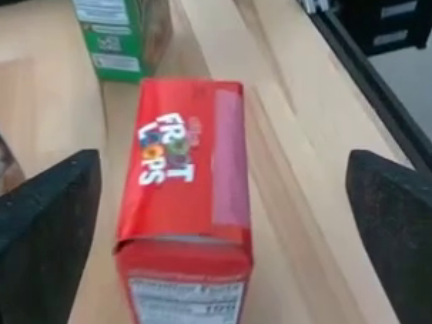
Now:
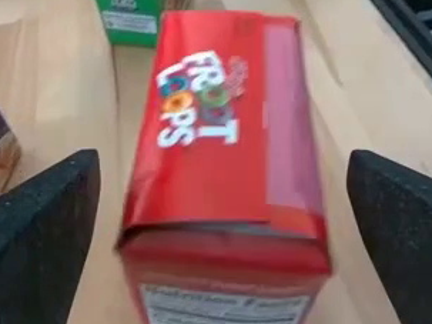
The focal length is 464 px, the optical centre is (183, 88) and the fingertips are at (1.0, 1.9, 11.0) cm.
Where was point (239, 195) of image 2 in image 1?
[193, 217]
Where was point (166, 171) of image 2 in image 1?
[145, 202]
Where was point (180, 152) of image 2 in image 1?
[154, 188]
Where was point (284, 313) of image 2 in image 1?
[229, 296]
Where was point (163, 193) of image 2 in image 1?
[143, 217]
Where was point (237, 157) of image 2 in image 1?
[193, 191]
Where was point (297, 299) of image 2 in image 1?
[235, 284]
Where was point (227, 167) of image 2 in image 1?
[186, 198]
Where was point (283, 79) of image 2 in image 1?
[227, 132]
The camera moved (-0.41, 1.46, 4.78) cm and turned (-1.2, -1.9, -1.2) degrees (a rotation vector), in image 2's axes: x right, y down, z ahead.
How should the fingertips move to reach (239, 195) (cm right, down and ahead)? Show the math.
Match in image 1: (193, 217)
Lens distortion: small
With the camera's turn undone = (193, 217) rotated by (1.2, 1.9, 1.2) degrees = (206, 207)
Parallax in x = 206 − 239 = -33 px
Pixels from centre = 206 − 183 = 23 px
Depth = (focal length × move right − pixels from centre × move ahead) / parallax = (464 × (-0.41) − 23 × 4.78) / (-33) = (-190.24 − 109.94) / (-33) = -300.18 / (-33) = 9.1 cm
Right of the camera = (x − centre x) × depth / focal length = (239 − 183) × 9.1 / 464 = 1.1 cm
Down from the camera = (y − centre y) × depth / focal length = (195 − 88) × 9.1 / 464 = 2.1 cm
Offset = (right, down, depth) − fingertips = (1.1, 2.1, 9.1) − (1.0, 1.9, 11.0) = (0.1, 0.2, -1.9) cm
Between the fingers? yes
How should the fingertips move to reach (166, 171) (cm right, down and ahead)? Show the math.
Match in image 1: (145, 202)
Lens distortion: small
With the camera's turn undone = (145, 202) rotated by (1.2, 1.9, 1.2) degrees = (158, 191)
Parallax in y = 191 − 171 = 20 px
Pixels from centre = 191 − 88 = 103 px
Depth = (focal length × move down − pixels from centre × move ahead) / parallax = (464 × 1.46 − 103 × 4.78) / 20 = (677.44 − 492.34) / 20 = 185.1 / 20 = 9.3 cm
Right of the camera = (x − centre x) × depth / focal length = (166 − 183) × 9.3 / 464 = -0.3 cm
Down from the camera = (y − centre y) × depth / focal length = (171 − 88) × 9.3 / 464 = 1.7 cm
Offset = (right, down, depth) − fingertips = (-0.3, 1.7, 9.3) − (1.0, 1.9, 11.0) = (-1.3, -0.2, -1.7) cm
Between the fingers? yes
